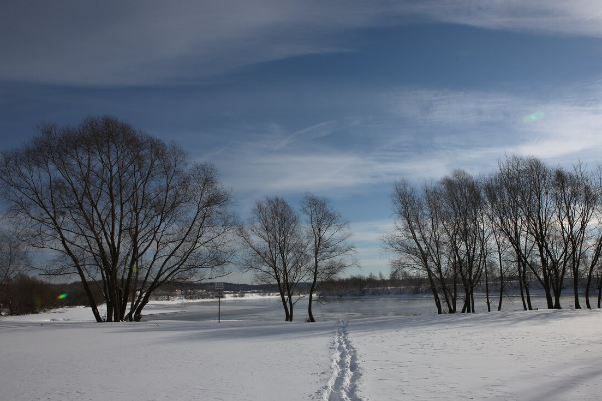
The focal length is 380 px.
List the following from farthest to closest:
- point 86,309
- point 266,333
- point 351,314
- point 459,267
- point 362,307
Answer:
point 86,309 → point 362,307 → point 351,314 → point 459,267 → point 266,333

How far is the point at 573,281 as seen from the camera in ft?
85.7

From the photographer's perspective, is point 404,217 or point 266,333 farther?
point 404,217

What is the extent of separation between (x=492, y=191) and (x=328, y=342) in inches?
825

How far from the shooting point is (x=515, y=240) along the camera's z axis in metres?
26.5

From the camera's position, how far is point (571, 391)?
5677 mm

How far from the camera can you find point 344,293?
7438 cm

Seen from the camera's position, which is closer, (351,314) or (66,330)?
(66,330)

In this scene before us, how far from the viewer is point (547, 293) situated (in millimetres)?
26586

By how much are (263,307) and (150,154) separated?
131 ft

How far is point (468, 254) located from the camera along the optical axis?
1041 inches

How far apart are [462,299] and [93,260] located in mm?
25680

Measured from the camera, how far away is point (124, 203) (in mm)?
22072

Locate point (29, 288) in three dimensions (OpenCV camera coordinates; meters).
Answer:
(-35.39, 11.51, 50.62)

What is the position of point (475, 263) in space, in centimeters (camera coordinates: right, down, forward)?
(1292, 464, 2773)

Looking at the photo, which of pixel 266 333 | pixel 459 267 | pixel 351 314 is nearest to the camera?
pixel 266 333

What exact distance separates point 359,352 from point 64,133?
19978 mm

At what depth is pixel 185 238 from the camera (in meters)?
22.9

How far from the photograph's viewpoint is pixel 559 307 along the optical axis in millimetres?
27118

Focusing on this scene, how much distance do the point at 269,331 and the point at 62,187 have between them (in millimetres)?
14095

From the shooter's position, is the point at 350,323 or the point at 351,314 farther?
the point at 351,314

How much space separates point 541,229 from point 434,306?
55.8 ft

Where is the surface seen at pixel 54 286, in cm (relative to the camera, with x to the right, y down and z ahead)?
(-4072, 1427, 6421)
